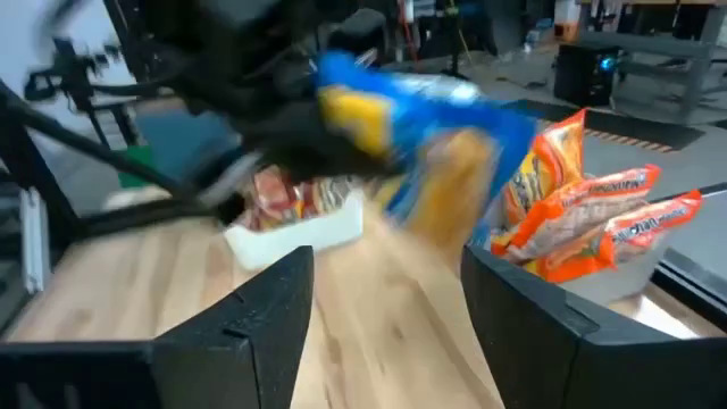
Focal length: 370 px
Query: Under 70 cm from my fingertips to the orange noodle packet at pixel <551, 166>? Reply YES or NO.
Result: YES
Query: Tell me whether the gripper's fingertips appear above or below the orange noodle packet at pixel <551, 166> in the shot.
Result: below
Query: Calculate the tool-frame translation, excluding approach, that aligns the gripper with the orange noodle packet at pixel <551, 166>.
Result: right 19.4 cm; down 4.8 cm
